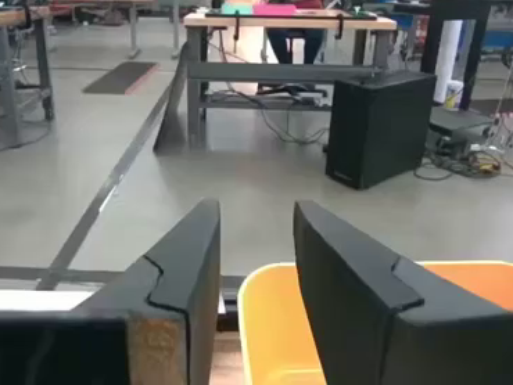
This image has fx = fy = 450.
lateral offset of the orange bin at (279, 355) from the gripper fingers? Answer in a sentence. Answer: Measured left/right from the fingertips, the orange bin at (279, 355) sits 3.2 centimeters right.
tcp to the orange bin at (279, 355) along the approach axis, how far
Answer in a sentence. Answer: The forward distance from the fingertips along the gripper's axis to the orange bin at (279, 355) is 14.2 centimeters.
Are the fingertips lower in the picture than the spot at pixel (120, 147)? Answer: Yes.
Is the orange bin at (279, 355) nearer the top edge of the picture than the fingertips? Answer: No.
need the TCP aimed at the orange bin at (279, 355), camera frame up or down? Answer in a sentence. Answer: Per the wrist feed, pointing the jaws at the orange bin at (279, 355) needs a move down.
